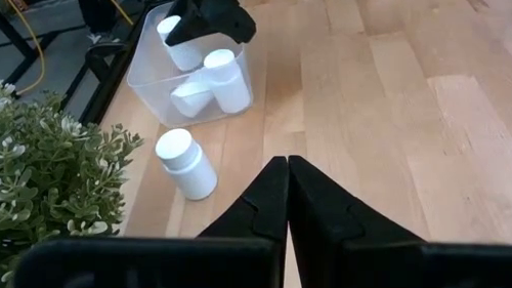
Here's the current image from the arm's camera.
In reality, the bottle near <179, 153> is 0.037 m wide.
